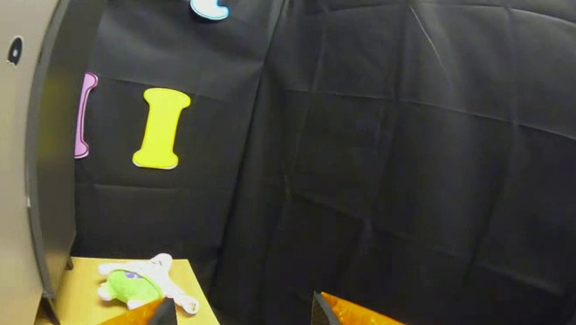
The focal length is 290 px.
Question: Need depth of point <233, 8> from the camera.
Answer: 82.0 centimeters

Question: Need depth of point <116, 108> from the camera.
Answer: 66.7 centimeters

Question: Need depth of point <425, 10> from the camera.
Answer: 61.1 centimeters

Question: Need depth of point <391, 298> from the camera.
Answer: 61.2 centimeters

Question: Need depth of point <470, 93> from the camera.
Answer: 55.4 centimeters

Question: Need depth of point <27, 253> from the camera.
Answer: 24.1 centimeters

Question: How far off is point <401, 291> from whoever took this picture?
Answer: 60.1 centimeters

